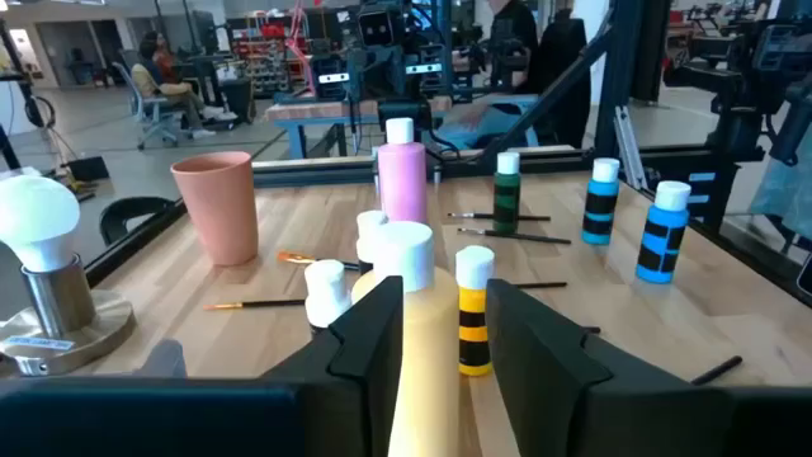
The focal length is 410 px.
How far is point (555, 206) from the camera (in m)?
0.607
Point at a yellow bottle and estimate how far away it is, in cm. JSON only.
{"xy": [426, 368], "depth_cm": 17.7}
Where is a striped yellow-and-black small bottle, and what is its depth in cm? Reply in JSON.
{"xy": [473, 311], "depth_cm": 28.8}
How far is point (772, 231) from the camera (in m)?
2.229
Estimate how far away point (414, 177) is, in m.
0.421
